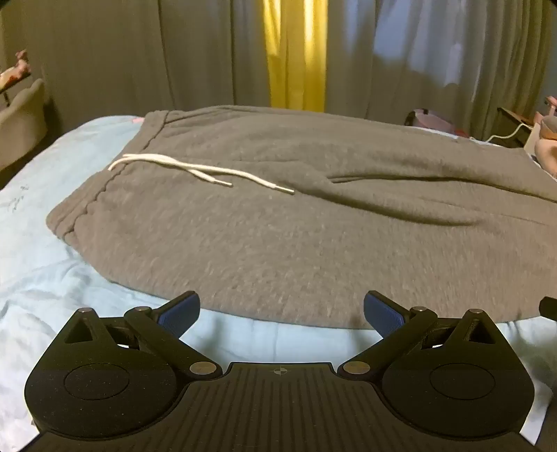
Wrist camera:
- From where the camera sits, does the surface at (176,138) lie nearer than the surface at (177,264)?
- No.
- depth from camera for the surface at (205,138)
Report lengths in cm. Reply in plain English.
- Depth: 35.9 cm.
- What's the depth to the surface at (139,99) (cm)? Reply in plain English.
- Depth: 103.2 cm.
- What's the range from the camera to the surface at (368,191) (cm)? Reply in plain English.
- It's 29.6 cm away.
- Is the surface at (463,120) in excess of 50 cm from the lens?
- Yes.
